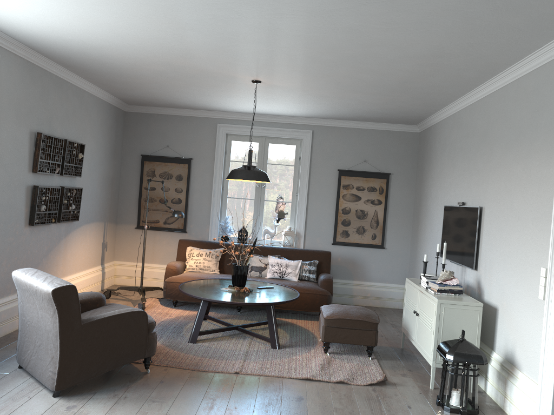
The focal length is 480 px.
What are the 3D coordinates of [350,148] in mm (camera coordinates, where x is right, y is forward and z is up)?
(1109, 7207, 843)

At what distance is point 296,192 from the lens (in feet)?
24.0

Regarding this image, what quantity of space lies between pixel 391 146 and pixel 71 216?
4.53 m

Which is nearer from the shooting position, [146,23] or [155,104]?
[146,23]

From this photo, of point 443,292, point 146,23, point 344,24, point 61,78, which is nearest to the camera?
point 344,24

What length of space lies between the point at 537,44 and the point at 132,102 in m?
5.36

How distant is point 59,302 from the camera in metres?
3.27

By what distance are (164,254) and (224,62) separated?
3.72 metres

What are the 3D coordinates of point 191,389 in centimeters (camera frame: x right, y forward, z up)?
(-65, 364, -141)

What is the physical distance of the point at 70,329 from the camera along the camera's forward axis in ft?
10.9

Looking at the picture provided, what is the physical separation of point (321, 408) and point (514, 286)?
5.84 ft

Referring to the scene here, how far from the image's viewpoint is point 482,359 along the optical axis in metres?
3.55

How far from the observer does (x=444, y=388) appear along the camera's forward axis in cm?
368

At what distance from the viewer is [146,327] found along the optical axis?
149 inches

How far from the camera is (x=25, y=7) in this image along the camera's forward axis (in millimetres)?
3480

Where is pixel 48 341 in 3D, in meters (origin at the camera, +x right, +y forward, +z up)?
(-1.62, 3.40, -0.98)

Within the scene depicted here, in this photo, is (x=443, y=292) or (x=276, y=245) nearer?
(x=443, y=292)

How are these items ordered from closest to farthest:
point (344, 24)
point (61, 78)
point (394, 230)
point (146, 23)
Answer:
point (344, 24)
point (146, 23)
point (61, 78)
point (394, 230)

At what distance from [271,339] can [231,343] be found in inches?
16.0

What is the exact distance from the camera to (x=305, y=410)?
3435mm

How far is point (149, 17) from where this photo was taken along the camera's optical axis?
3.48 metres

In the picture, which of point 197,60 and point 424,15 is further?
point 197,60

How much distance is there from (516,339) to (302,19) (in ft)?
9.40
